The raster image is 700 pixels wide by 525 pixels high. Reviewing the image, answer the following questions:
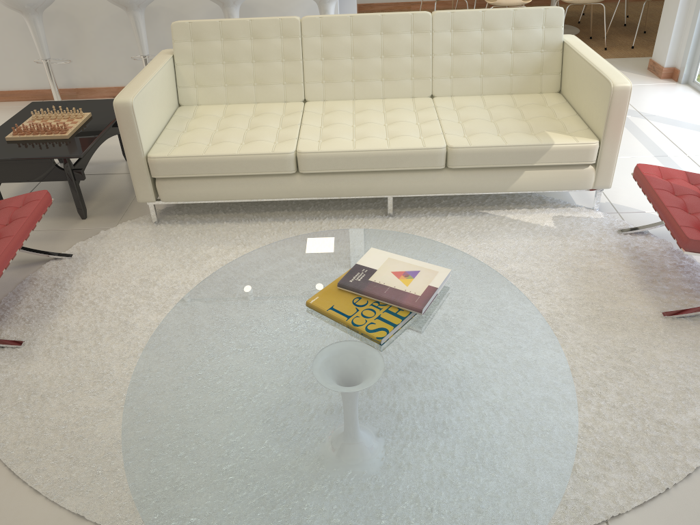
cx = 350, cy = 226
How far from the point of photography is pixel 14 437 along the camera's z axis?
2.16 metres

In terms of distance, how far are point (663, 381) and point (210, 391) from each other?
1.66m

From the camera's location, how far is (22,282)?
296cm

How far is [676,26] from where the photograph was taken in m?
4.98

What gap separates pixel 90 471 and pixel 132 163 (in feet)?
5.42

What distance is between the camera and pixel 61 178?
3.36m

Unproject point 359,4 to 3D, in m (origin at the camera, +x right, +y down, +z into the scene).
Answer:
(0.12, -2.90, 7.88)

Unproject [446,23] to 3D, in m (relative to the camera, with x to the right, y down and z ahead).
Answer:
(0.58, -1.21, 3.60)

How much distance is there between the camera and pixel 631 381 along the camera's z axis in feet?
7.44

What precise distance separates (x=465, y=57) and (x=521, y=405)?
250cm

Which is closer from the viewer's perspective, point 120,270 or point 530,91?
point 120,270

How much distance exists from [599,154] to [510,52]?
0.91m

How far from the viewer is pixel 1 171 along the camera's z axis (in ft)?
11.0

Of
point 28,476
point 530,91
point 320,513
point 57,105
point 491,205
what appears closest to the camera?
point 320,513

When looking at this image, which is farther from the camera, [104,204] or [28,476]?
[104,204]

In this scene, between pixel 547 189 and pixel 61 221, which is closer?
pixel 547 189

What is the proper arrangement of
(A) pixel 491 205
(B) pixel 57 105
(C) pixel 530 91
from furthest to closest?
(B) pixel 57 105, (C) pixel 530 91, (A) pixel 491 205

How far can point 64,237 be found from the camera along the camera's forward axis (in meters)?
3.33

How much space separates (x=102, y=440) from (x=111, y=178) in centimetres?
222

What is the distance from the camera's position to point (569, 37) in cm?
365

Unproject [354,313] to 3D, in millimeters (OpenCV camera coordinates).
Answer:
(15, 288, 2010)

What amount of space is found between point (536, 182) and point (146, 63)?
323 cm

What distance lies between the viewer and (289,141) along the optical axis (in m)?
3.24
